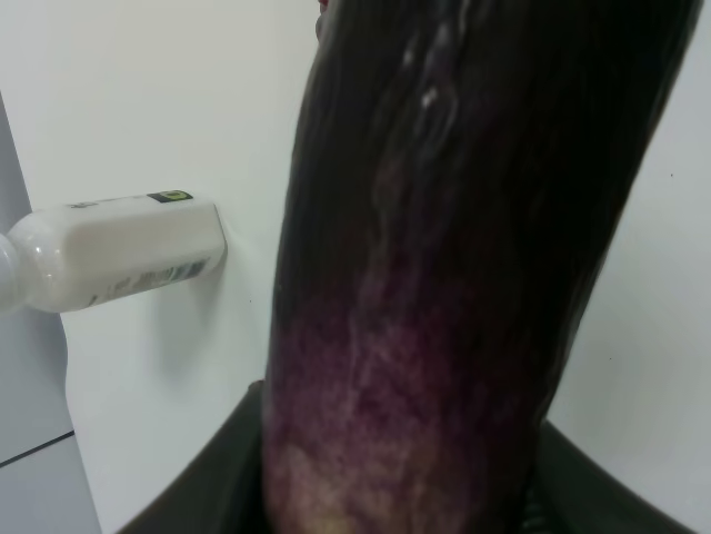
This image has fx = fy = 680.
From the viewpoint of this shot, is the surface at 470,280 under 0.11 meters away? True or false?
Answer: True
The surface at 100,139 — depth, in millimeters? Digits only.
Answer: 457
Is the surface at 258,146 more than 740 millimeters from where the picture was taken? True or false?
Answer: False
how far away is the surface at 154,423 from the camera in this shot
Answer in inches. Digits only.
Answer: 19.4
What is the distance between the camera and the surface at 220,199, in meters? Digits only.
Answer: 0.408
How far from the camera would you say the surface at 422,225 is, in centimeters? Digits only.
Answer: 6.9
